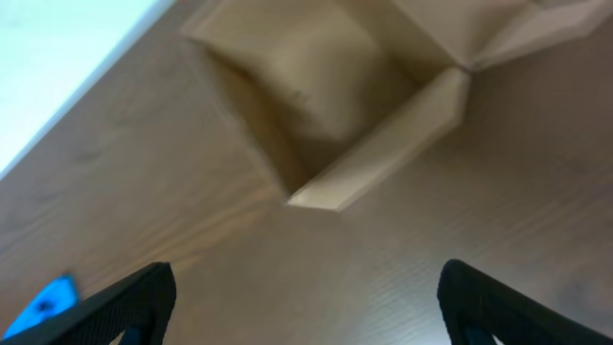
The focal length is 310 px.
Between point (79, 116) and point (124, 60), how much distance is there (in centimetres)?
12.0

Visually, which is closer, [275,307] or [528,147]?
[528,147]

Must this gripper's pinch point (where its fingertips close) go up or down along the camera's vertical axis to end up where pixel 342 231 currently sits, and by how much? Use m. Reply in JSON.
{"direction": "down", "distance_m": 0.022}

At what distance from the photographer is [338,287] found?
0.285 metres

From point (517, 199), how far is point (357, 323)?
0.167 meters

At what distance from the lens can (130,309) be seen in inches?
2.95

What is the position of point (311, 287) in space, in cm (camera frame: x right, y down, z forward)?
(0.8, 11.0, 29.6)

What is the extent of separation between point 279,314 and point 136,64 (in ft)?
1.287

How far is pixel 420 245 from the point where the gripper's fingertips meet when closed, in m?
0.198

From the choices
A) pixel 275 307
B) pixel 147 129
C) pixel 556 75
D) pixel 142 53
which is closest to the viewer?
pixel 556 75

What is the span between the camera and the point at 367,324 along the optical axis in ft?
0.889

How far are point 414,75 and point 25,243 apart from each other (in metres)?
0.616

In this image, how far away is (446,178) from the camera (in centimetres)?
26.3

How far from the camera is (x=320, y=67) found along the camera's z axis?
32.0 centimetres

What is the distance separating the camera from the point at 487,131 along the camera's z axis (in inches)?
10.07

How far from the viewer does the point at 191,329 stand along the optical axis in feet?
1.127

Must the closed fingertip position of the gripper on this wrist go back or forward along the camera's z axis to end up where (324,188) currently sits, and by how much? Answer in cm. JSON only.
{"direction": "forward", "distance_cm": 14.2}

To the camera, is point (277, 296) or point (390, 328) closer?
point (390, 328)

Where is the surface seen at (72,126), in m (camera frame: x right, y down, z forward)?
(-0.366, -0.071, 0.487)

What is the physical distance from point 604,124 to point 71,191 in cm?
62.2

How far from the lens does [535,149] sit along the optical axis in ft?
0.789

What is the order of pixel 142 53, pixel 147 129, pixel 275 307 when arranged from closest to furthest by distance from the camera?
pixel 275 307 → pixel 147 129 → pixel 142 53

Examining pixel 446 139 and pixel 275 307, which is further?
pixel 275 307

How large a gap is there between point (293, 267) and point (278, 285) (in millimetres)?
24

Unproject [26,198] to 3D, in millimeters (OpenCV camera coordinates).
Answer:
(-458, 46, 508)

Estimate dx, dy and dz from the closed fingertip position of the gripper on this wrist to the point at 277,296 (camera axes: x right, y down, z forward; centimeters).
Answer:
(-2.6, 9.0, 21.3)

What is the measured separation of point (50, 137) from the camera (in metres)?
0.506
